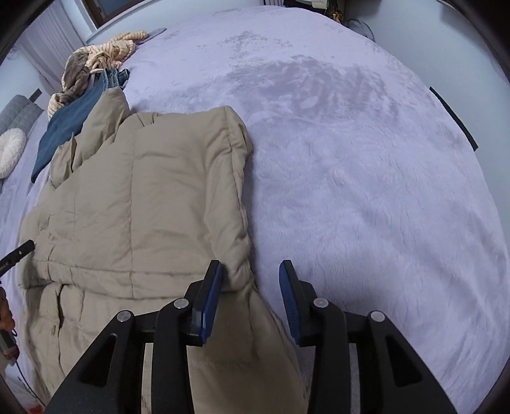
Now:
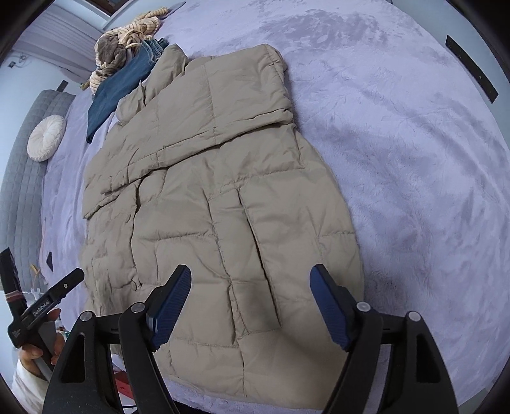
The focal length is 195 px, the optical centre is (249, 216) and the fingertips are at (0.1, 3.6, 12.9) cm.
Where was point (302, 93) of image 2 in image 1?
[270, 206]
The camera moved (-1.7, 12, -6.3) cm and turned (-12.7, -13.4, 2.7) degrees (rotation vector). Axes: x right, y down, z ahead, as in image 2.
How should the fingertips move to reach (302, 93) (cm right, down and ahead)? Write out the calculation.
Same point in image 1: (270, 206)
Lens distortion: too large to triangulate
Estimated depth ~ 21.3 cm
Right of the camera ~ 7.0 cm
Down from the camera ~ -16.3 cm
From the fingertips = (right, down, depth) - fingertips = (7.0, -16.3, 21.3) - (0.1, 3.6, 12.9) = (6.9, -19.9, 8.4) cm
Is that point where the fingertips would close? no
